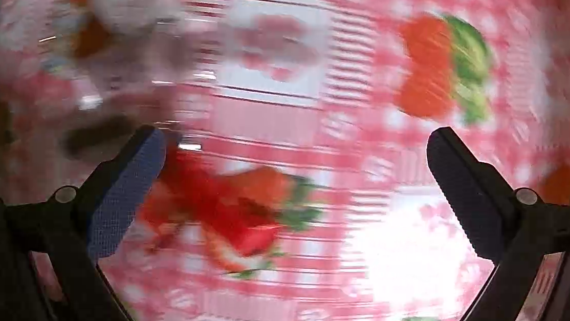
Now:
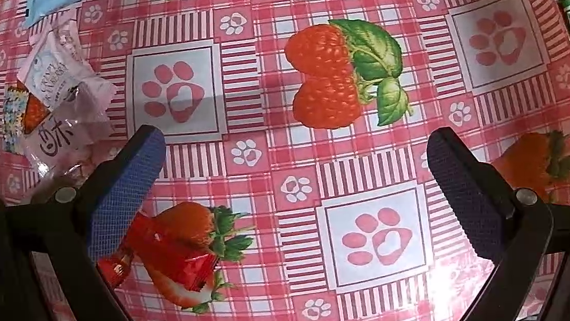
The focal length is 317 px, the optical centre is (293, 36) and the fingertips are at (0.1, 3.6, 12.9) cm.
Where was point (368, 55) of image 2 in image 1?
[466, 58]
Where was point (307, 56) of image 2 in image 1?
[416, 43]
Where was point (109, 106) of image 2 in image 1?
[197, 45]
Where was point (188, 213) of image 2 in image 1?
[264, 177]
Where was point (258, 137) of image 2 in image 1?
[353, 112]
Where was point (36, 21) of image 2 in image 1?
out of view
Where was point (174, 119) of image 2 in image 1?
[270, 75]
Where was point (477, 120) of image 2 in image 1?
[532, 142]
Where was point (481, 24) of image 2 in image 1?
[556, 58]
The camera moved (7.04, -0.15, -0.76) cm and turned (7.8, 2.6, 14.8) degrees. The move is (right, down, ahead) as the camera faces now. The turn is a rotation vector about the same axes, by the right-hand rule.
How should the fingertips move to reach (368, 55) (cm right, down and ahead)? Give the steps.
Match in image 1: (466, 58)
Lens distortion: too large to triangulate
Depth ~ 22.6 cm
Right of the camera ~ 5.5 cm
Down from the camera ~ 1.4 cm
Offset = (right, down, depth) - fingertips = (5.5, 1.4, 22.6) - (0.1, 3.6, 12.9) = (5.4, -2.2, 9.7) cm
Would closing now pinch that exact spot? no
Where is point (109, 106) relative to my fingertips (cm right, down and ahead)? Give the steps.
Match in image 1: (197, 45)
Lens distortion: too large to triangulate
Depth ~ 20.7 cm
Right of the camera ~ -14.0 cm
Down from the camera ~ 5.3 cm
Offset = (right, down, depth) - fingertips = (-14.0, 5.3, 20.7) - (0.1, 3.6, 12.9) = (-14.1, 1.7, 7.8) cm
Would closing now pinch that exact spot? no
